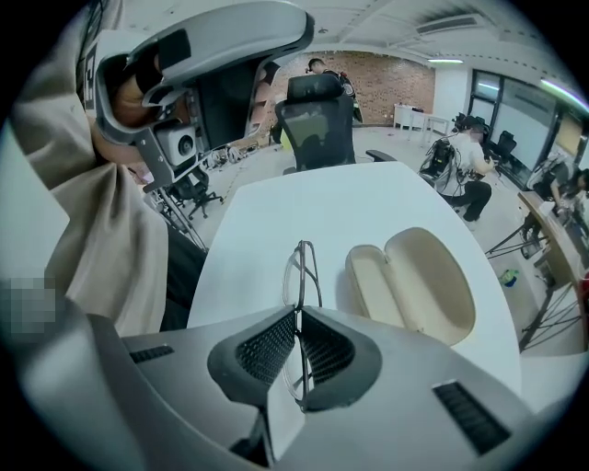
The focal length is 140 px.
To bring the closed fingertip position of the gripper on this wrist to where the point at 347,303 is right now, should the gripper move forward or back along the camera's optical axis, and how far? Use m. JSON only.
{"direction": "forward", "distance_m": 0.080}

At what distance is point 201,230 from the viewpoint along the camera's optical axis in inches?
68.02

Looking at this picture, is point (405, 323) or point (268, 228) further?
point (268, 228)

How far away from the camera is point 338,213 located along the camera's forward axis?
0.983 feet

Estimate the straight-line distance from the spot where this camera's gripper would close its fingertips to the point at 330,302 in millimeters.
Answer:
108

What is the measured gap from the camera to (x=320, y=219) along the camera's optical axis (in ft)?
0.977

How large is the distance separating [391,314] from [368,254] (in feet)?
0.307

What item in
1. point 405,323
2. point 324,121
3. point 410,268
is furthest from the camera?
point 324,121

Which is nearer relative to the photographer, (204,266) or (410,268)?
(410,268)

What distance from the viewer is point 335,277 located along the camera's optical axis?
8.46 inches

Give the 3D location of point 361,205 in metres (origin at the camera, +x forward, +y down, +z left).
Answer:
(0.302, -0.079, -0.144)

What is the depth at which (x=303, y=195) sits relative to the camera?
36.4cm

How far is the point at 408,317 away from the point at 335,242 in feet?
0.553

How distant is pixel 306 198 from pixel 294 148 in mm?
717

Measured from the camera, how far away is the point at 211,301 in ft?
0.735

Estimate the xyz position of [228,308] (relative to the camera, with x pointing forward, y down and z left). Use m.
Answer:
(0.211, 0.119, 0.121)

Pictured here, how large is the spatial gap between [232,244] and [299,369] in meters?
0.273

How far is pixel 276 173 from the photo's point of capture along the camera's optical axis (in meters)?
2.280

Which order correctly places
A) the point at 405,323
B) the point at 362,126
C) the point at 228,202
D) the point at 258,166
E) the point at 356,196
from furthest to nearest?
the point at 362,126
the point at 258,166
the point at 228,202
the point at 356,196
the point at 405,323

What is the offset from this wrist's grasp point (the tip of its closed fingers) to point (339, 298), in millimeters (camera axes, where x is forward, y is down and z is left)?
(87, 34, -67)

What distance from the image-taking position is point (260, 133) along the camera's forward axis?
3.494 metres

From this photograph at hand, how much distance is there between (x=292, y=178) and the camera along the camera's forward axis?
43.9 cm

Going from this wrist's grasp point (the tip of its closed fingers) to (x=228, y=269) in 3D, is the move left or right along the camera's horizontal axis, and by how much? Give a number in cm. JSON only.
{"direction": "left", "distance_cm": 13.4}

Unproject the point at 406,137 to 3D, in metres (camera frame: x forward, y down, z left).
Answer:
(2.628, -2.700, -2.830)

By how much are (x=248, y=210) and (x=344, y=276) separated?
0.994 feet

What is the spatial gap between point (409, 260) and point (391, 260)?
0.030 metres

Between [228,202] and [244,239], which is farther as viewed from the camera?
[228,202]
